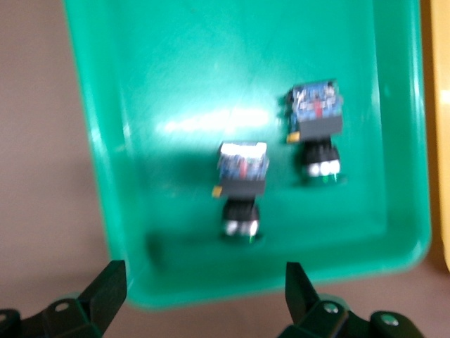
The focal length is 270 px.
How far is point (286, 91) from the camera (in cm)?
22.4
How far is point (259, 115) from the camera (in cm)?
22.5
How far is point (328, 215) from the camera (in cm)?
23.6
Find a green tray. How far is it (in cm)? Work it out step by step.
Location: (181, 77)
Endpoints: (93, 155), (424, 138)
Size in the image = sqrt((424 - 93)**2 + (155 - 138)**2) = 331 px
Real size ~ 25.2 cm
Depth = focal length * real size / size in the image = 270 * 25.2 / 331 = 20.6 cm
